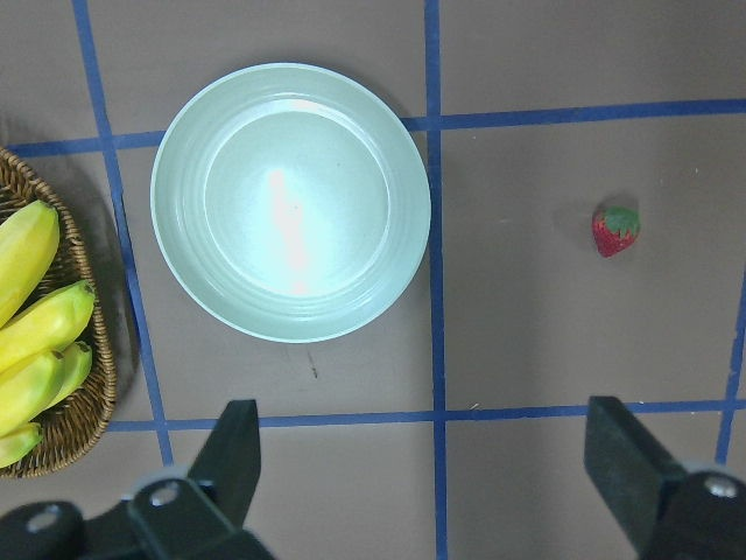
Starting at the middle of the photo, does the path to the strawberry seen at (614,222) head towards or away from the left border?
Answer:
away from
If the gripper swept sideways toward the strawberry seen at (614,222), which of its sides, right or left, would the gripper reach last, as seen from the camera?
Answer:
right
